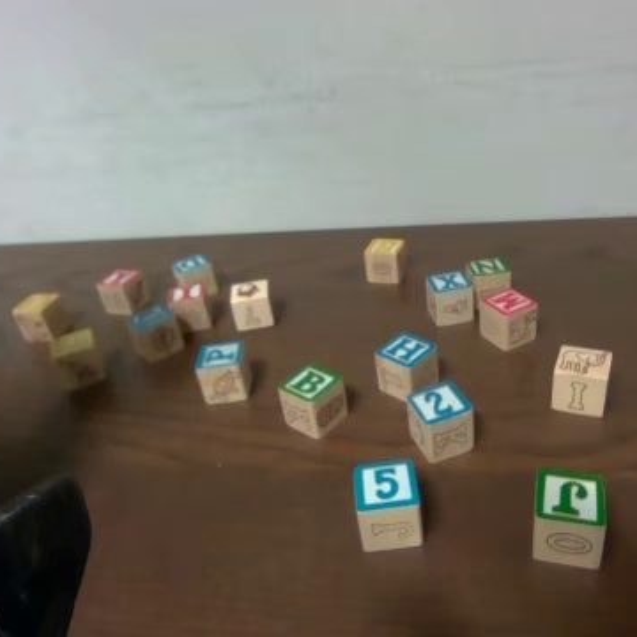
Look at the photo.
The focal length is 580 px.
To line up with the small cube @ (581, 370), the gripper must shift right.
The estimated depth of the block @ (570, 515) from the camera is 10 inches.
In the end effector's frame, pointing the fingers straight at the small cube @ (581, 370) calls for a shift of 5 inches right and 4 inches down.
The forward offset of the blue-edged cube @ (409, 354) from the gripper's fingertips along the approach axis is 10 inches.
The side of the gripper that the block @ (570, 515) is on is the right.
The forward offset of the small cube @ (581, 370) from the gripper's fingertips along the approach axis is 9 inches.
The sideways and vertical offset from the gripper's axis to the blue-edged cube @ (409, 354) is 1 inch to the right and 4 inches down.
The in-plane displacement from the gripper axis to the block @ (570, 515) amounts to 3 inches right and 4 inches down.
